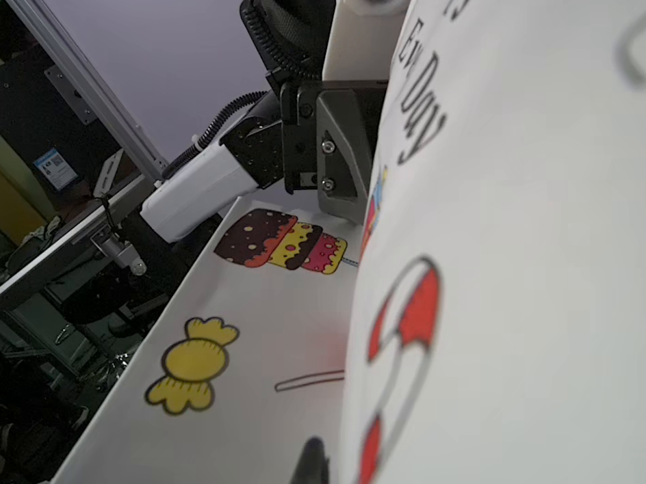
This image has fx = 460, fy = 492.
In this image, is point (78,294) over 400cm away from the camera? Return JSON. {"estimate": false}
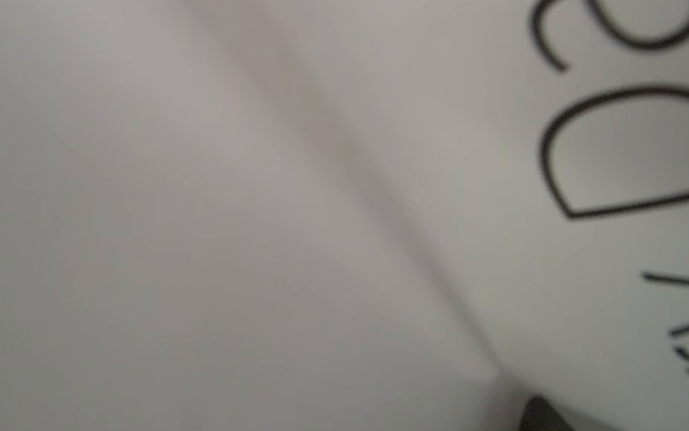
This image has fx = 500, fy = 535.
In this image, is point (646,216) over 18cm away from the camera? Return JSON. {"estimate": false}
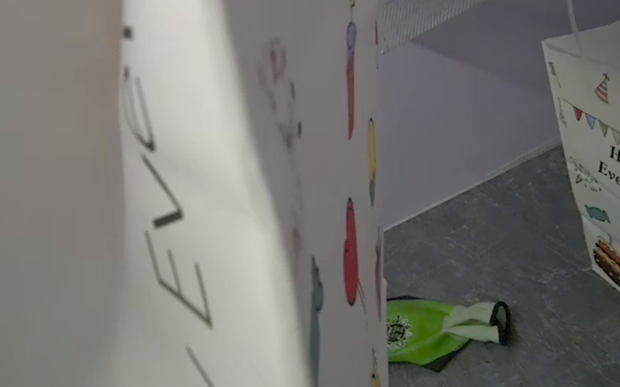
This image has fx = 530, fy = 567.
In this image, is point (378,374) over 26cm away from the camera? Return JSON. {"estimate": false}
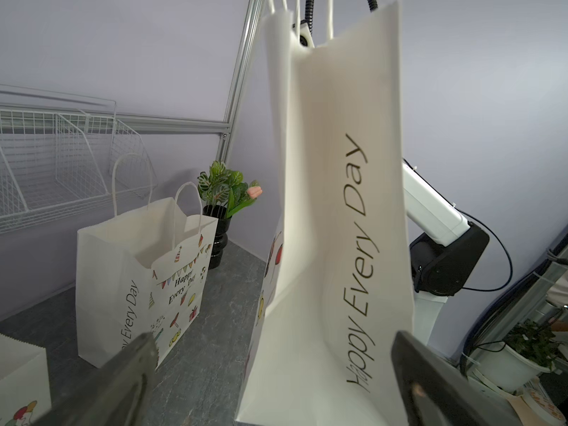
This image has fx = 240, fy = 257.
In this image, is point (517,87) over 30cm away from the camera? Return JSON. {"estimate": true}
